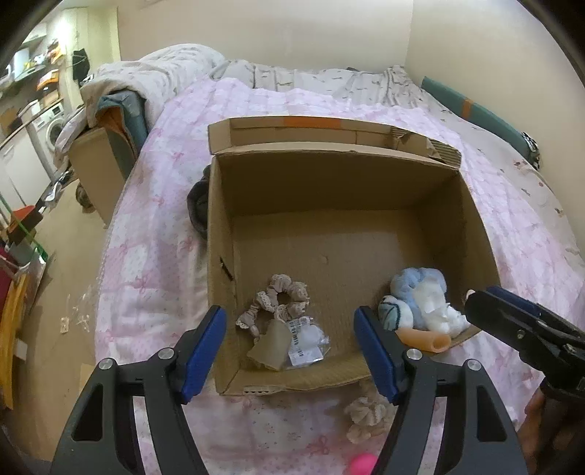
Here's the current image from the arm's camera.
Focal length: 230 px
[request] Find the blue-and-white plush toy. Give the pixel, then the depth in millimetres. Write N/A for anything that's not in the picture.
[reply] (421, 303), 184 mm
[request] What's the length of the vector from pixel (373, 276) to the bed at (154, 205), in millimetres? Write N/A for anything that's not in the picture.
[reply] 314 mm
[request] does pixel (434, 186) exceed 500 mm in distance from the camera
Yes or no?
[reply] No
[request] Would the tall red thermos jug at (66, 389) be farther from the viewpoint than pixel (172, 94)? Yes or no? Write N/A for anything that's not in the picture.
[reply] N/A
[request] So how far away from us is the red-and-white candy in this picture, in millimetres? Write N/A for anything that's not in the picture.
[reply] N/A
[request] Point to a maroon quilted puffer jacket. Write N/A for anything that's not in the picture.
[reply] N/A
